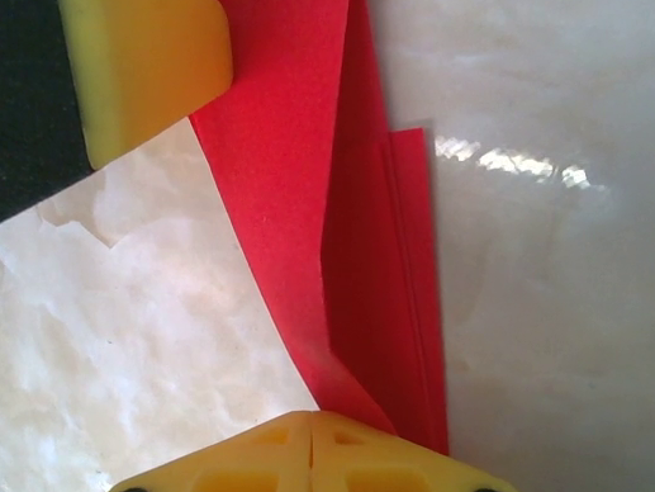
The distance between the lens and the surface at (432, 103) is 7.8 centimetres.
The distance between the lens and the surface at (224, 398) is 11.3 centimetres.
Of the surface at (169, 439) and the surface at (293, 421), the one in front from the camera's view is the surface at (293, 421).
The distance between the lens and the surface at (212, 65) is 8.3 centimetres.
